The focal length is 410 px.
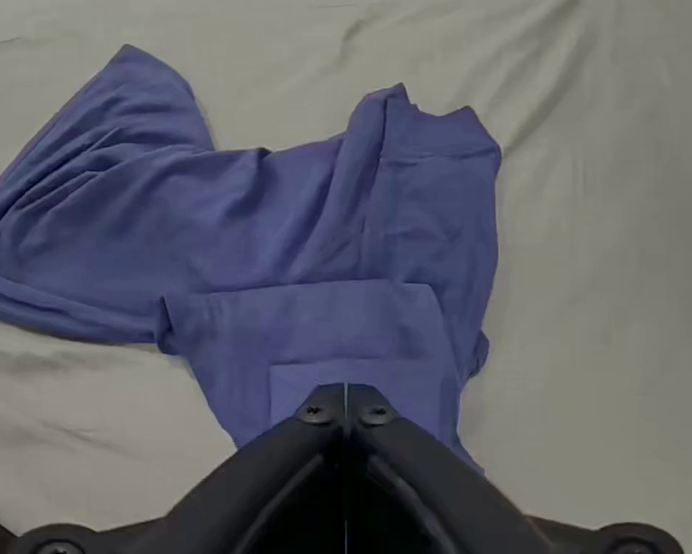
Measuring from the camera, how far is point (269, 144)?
1.046 ft

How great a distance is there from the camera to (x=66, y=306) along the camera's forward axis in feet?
0.85

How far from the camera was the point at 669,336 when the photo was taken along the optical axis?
233 millimetres

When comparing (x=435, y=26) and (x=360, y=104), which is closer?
(x=360, y=104)

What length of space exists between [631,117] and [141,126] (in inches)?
18.13

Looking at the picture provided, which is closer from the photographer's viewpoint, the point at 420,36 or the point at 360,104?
the point at 360,104

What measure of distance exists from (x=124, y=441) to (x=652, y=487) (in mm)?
328

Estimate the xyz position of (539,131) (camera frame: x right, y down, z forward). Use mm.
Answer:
(166, -118, 311)

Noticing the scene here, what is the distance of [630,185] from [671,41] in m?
0.30

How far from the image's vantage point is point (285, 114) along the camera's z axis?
33.4cm

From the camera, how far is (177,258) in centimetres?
26.8

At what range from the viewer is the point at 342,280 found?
0.25 metres

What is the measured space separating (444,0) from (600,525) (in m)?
0.52

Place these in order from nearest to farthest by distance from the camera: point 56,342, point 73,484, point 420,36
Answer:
point 73,484, point 56,342, point 420,36

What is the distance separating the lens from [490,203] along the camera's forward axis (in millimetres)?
275

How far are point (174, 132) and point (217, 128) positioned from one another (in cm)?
3.8

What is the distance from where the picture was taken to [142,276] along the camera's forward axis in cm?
26.6

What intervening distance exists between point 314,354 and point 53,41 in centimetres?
60.1

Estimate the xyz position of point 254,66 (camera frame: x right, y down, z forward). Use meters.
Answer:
(-0.092, -0.206, 0.367)

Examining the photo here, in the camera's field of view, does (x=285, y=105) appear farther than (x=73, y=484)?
Yes

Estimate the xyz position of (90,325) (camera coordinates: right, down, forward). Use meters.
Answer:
(-0.177, 0.040, 0.255)

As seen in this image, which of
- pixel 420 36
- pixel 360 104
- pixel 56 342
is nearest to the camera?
pixel 56 342

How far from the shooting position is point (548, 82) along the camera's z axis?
1.103 feet
